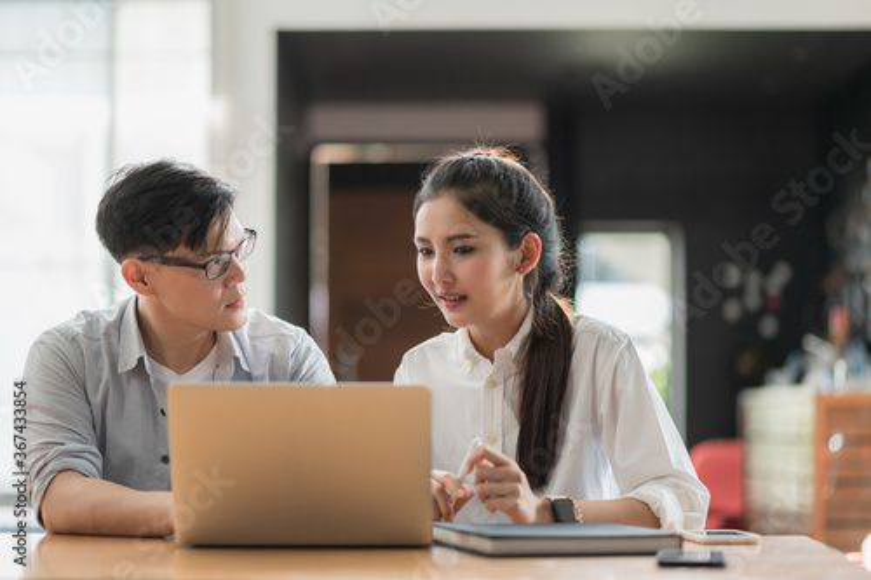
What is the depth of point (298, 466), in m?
1.29
